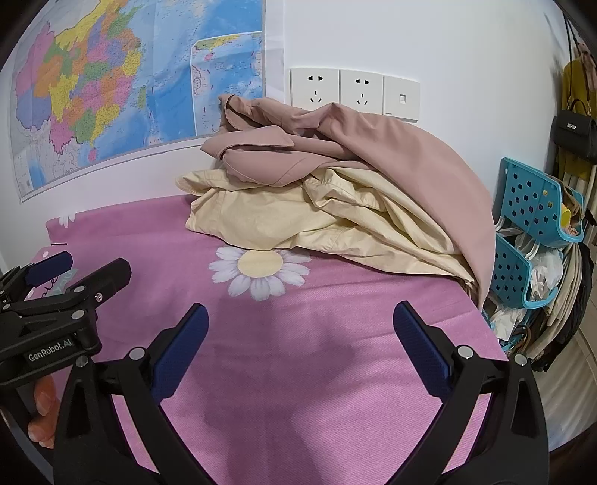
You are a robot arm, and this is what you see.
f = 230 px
[request] What's the depth to the spot at [233, 382]? Use centimeters.
[reply] 16.4
[request] I'm trying to figure out if the spot at [111, 156] or the spot at [450, 210] is closer to the camera. Which?
[reply] spot at [450, 210]
[request] I wonder if the spot at [310, 375] is further away from the camera than the spot at [160, 273]. Return a boolean.
[reply] False
[request] How far does the spot at [486, 339] lie from the point of view of this shot? Use centimeters.
[reply] 16.5
[request] From the viewpoint of this shot, is the spot at [332, 248] under 60 cm away? Return a boolean.
[reply] True
[request] How far from the spot at [332, 248] is the spot at [486, 339]? Use centimeters.
[reply] 21.4
